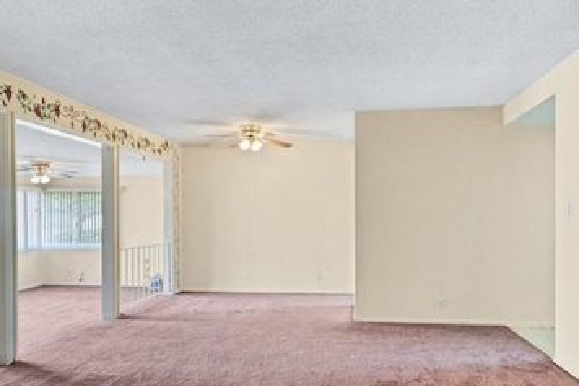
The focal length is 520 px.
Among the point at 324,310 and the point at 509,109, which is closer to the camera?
the point at 509,109

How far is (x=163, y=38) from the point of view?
3.53 m

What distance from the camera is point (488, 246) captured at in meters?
5.86

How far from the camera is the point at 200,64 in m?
4.12

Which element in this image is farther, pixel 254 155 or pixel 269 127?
pixel 254 155

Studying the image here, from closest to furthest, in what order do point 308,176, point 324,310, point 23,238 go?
point 324,310 < point 308,176 < point 23,238

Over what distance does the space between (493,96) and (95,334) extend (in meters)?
4.92

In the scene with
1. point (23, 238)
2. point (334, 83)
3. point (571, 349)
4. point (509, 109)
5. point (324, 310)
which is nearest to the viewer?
point (571, 349)

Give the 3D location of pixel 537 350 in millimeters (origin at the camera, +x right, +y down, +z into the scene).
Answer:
(2297, 1464, 4701)

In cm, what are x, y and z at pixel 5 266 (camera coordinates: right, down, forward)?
(-242, 63, 437)

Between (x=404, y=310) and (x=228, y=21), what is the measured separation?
4038mm

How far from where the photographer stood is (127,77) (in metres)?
4.50

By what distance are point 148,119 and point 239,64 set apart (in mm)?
2677

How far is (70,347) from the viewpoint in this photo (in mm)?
4928

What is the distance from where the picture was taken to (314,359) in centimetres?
446

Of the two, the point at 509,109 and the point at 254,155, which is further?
the point at 254,155

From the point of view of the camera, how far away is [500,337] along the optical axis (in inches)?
204

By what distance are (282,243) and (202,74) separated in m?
4.43

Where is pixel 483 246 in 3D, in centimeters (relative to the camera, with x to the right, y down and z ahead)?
(222, 62, 587)

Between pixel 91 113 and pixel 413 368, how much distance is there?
430cm

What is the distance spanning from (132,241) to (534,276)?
24.7ft

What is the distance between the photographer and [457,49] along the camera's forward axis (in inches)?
151

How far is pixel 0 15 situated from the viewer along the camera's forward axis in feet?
10.2
